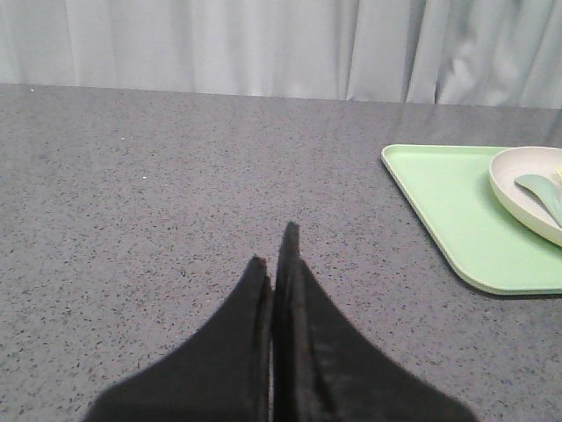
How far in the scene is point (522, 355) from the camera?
1.039ft

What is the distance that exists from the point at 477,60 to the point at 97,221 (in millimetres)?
663

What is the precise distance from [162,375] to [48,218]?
39.5cm

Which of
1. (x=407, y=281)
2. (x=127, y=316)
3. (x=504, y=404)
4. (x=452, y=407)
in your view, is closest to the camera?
(x=452, y=407)

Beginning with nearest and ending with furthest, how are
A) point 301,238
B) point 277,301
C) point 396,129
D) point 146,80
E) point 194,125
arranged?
point 277,301 < point 301,238 < point 194,125 < point 396,129 < point 146,80

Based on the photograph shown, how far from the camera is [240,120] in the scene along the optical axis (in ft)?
2.097

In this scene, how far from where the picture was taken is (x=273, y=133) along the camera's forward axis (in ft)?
2.011

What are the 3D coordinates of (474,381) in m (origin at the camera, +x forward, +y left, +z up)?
(0.295, -0.131, -0.129)

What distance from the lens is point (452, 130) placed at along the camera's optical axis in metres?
0.678

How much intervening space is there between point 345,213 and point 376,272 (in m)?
0.092

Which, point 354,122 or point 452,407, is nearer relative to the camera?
point 452,407

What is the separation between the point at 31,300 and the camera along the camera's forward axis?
32.1 centimetres

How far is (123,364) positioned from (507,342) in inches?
10.85

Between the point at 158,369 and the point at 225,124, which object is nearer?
the point at 158,369

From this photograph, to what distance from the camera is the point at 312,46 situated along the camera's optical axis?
0.705 metres

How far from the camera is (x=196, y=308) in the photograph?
328 millimetres

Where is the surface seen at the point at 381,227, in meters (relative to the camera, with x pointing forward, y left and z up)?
(0.438, -0.101, -0.036)

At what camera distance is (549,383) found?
298 millimetres

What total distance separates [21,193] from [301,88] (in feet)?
1.515

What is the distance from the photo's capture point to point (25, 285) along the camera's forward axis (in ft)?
1.092

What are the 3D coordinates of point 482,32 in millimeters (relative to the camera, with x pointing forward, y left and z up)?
(720, -333, 262)

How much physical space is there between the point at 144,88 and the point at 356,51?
353mm

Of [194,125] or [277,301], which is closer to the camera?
[277,301]
